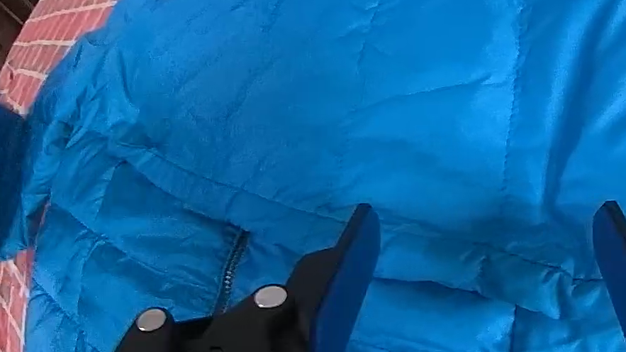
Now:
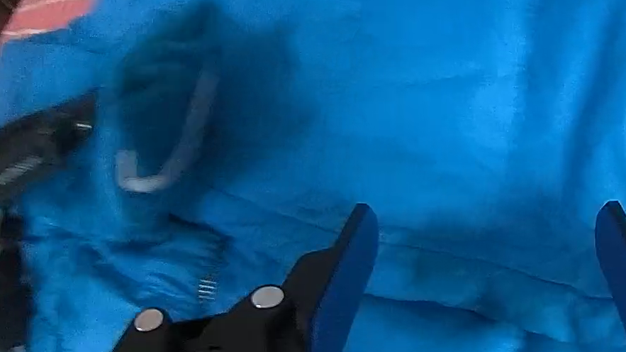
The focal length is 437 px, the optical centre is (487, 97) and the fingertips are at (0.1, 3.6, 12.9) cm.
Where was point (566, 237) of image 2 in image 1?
[555, 223]
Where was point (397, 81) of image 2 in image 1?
[401, 88]
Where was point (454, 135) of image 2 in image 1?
[454, 135]
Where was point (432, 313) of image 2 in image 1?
[435, 291]
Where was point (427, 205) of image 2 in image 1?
[430, 198]
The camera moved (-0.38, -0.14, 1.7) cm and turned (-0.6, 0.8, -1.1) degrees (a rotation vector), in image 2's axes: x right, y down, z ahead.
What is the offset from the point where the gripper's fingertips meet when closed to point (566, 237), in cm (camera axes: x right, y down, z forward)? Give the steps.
Match in image 1: (555, 223)
Lens distortion: small
With the camera's turn undone = (555, 223) rotated by (0.6, -0.8, 1.1) degrees = (546, 219)
Shift in x = 546 − 566 = -20 px
Pixels from centre = 546 − 487 = 59 px
Depth = (focal length × move right − pixels from centre × move ahead) ÷ shift = (437 × (-0.38) − 59 × 1.7) ÷ (-20) = (-166.06 − 100.3) ÷ (-20) = -266.36 ÷ (-20) = 13.3 cm
Right of the camera ≈ 2.5 cm
Down from the camera ≈ 4.5 cm
Offset = (right, down, depth) − fingertips = (2.5, 4.5, 13.3) − (0.1, 3.6, 12.9) = (2.4, 0.9, 0.4) cm
Between the fingers? maybe
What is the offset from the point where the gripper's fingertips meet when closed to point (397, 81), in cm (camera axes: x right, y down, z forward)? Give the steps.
Match in image 1: (401, 88)
Lens distortion: small
With the camera's turn undone = (401, 88) rotated by (0.6, -0.8, 1.1) degrees = (395, 82)
Shift in x = 395 − 397 = -2 px, too small to triangulate
Estimated depth ≈ 15.6 cm
Right of the camera = (x − centre x) × depth ÷ focal length = (397 − 487) × 15.6 ÷ 437 = -3.2 cm
Down from the camera = (y − centre y) × depth ÷ focal length = (81 − 97) × 15.6 ÷ 437 = -0.6 cm
Offset = (right, down, depth) − fingertips = (-3.2, -0.6, 15.6) − (0.1, 3.6, 12.9) = (-3.3, -4.2, 2.7) cm
Between the fingers? no
